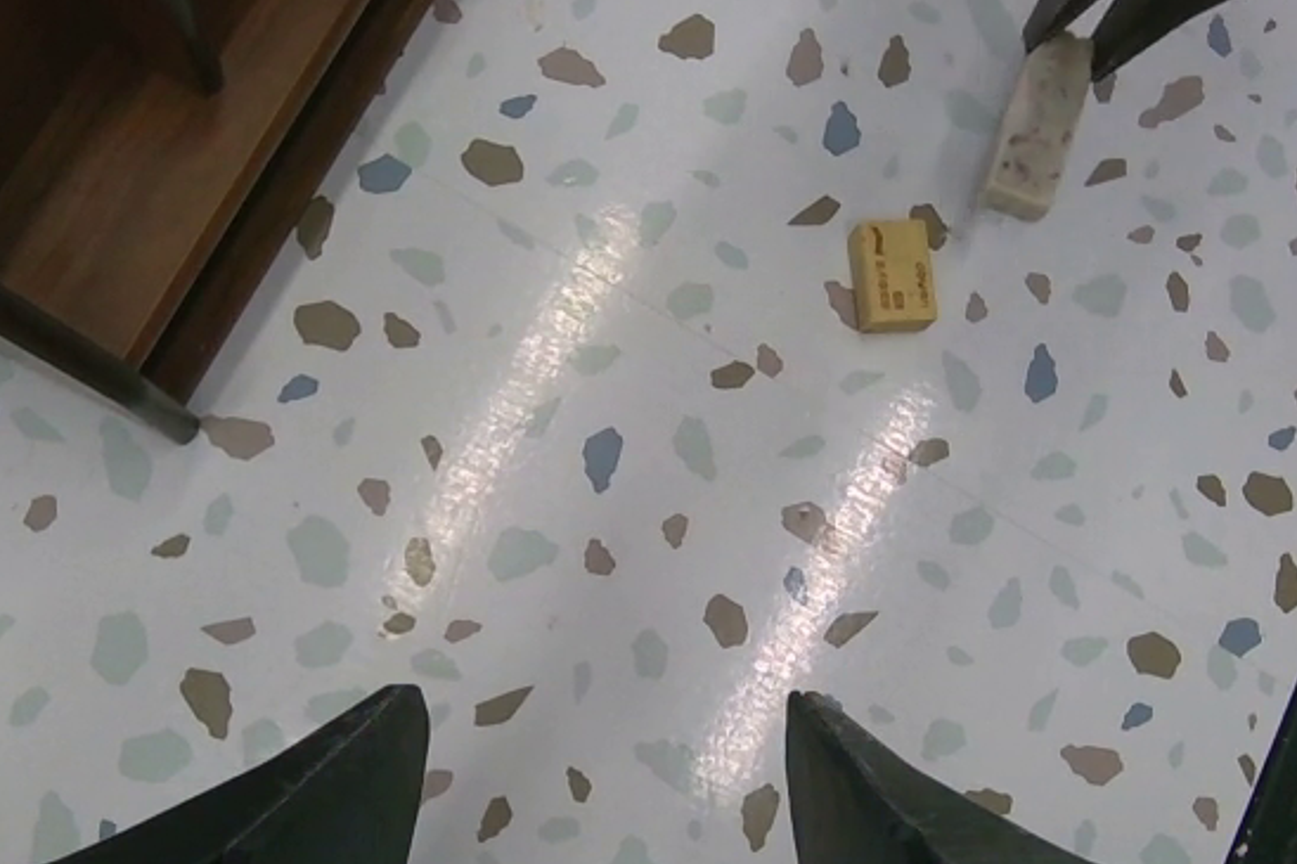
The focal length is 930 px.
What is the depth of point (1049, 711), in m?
0.287
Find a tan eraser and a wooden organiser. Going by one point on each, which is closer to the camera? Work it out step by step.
Tan eraser: pixel (1042, 121), depth ≈ 27.3 cm
Wooden organiser: pixel (110, 147), depth ≈ 21.8 cm
Depths: 21.8 < 27.3
Closer: wooden organiser
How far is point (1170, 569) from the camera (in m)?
0.298
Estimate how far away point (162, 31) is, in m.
0.204
